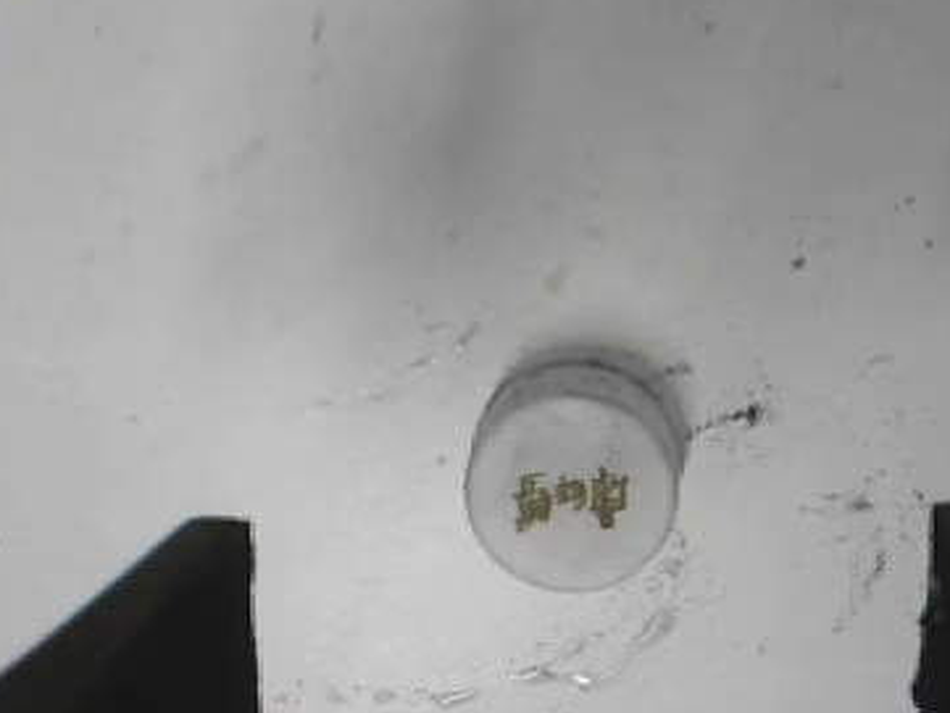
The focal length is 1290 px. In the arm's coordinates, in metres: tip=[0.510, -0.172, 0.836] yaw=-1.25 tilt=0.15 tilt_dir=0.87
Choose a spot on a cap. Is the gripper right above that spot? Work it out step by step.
Cap: at (577, 480)
Going straight down, the gripper lands at: (615, 423)
Gap right in the picture: about -0.005 m
Gap up in the picture: about -0.008 m
Picture right, in the arm's axes = (cos(yaw), sin(yaw)) = (cos(-1.25), sin(-1.25)) = (0.315, -0.949)
Picture up, in the arm's axes = (-sin(yaw), cos(yaw)) = (0.949, 0.315)
Move = gap right * picture right + gap up * picture up = -0.005 * (0.315, -0.949) + (-0.008) * (0.949, 0.315) = (-0.009, 0.002) m
Target = tip + move = (0.510, -0.172) + (-0.009, 0.002) = (0.501, -0.170) m
Distance to move = sqrt((-0.009)^2 + 0.002^2) = 0.009 m
Lined up (within 0.02 m)? 0.009 < 0.02, so yes
